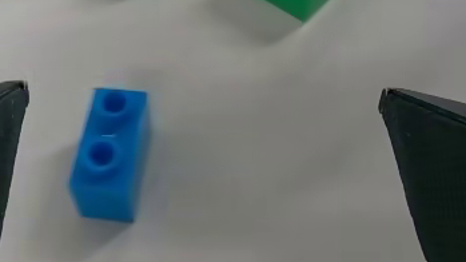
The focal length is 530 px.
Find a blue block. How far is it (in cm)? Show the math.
Location: (108, 170)
Edges: (99, 218), (120, 90)
Size in the image = sqrt((120 - 99)**2 + (218 - 90)**2) = 130 px
Real size ~ 3.5 cm
Distance from the camera = focal length * real size / size in the image = 530 * 3.5 / 130 = 14.3 cm
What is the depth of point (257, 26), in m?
0.187
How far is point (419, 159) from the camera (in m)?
0.089
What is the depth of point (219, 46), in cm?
18.2
